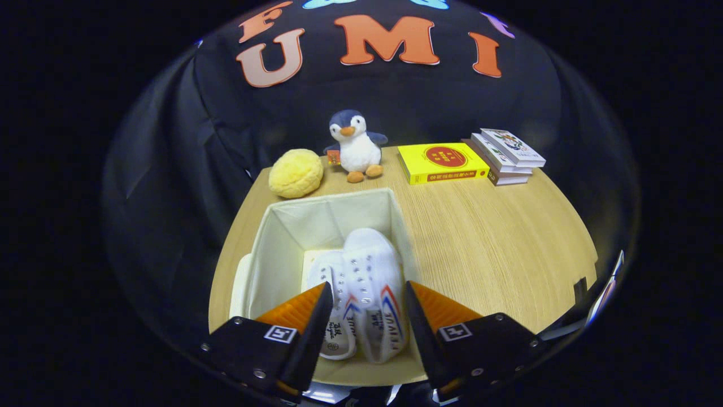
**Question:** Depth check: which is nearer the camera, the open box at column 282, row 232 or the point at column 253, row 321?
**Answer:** The point at column 253, row 321

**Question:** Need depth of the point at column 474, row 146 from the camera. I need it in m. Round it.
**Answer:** 0.56 metres

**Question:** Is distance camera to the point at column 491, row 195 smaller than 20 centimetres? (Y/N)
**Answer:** N

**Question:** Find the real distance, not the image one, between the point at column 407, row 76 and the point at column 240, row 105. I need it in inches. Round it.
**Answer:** 27 inches

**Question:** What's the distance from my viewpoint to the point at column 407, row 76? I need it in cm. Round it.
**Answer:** 48 centimetres

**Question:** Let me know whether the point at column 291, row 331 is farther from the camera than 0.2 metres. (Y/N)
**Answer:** N

